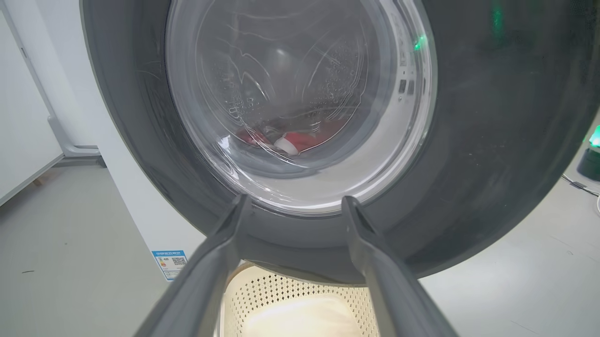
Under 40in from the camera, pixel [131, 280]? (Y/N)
Y
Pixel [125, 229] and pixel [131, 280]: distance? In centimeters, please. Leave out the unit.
21.2
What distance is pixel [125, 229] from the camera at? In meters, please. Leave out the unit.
0.690
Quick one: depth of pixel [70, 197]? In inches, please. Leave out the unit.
31.9
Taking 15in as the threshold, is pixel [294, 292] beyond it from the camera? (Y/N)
Y
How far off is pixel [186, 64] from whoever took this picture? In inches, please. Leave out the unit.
11.6
